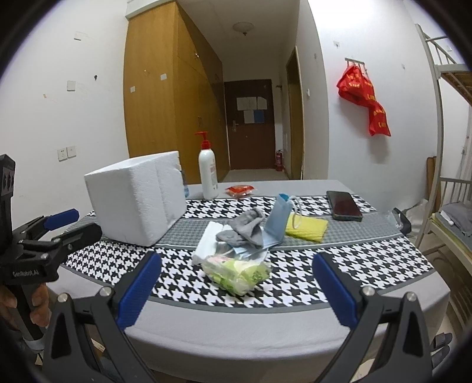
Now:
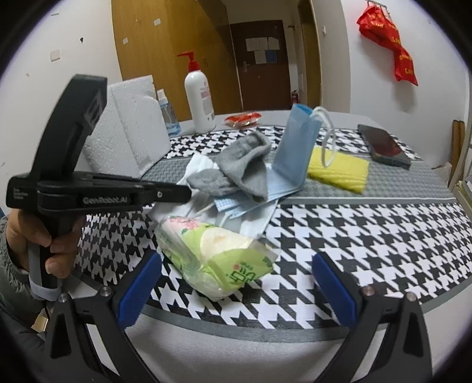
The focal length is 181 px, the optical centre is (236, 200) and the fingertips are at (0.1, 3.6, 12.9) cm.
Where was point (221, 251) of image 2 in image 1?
[247, 267]
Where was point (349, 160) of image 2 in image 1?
[313, 221]
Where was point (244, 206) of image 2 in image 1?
[250, 251]
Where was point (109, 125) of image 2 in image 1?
[152, 189]
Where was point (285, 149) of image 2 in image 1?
[272, 219]
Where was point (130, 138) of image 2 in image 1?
[164, 200]
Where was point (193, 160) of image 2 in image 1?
[211, 222]
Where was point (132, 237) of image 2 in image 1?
[175, 269]
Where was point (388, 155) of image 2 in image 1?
[344, 214]
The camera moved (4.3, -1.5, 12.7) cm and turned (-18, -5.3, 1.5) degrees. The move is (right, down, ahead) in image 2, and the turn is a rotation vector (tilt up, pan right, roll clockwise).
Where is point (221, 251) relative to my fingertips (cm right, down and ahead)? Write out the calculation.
Same point in image 1: (247, 267)
Lens distortion: too large to triangulate
Depth ~ 9.7 cm
Right of the camera = (x - centre x) * depth / focal length = (221 - 236) * 9.7 / 181 = -0.8 cm
Down from the camera = (y - centre y) * depth / focal length = (251 - 200) * 9.7 / 181 = 2.7 cm
From the fingertips = (right, down, depth) - fingertips = (-0.8, 2.7, 9.7) - (0.1, 3.6, 12.9) = (-0.9, -0.9, -3.2) cm
Between the fingers? maybe
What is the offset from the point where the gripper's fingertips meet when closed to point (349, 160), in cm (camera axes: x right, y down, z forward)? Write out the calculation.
Same point in image 1: (313, 221)
Lens distortion: too large to triangulate
Depth ~ 20.0 cm
Right of the camera ~ 14.8 cm
Down from the camera ~ -5.3 cm
From the fingertips = (right, down, depth) - fingertips = (14.8, -5.3, 20.0) - (0.1, 3.6, 12.9) = (14.7, -8.9, 7.1) cm
Between the fingers? no
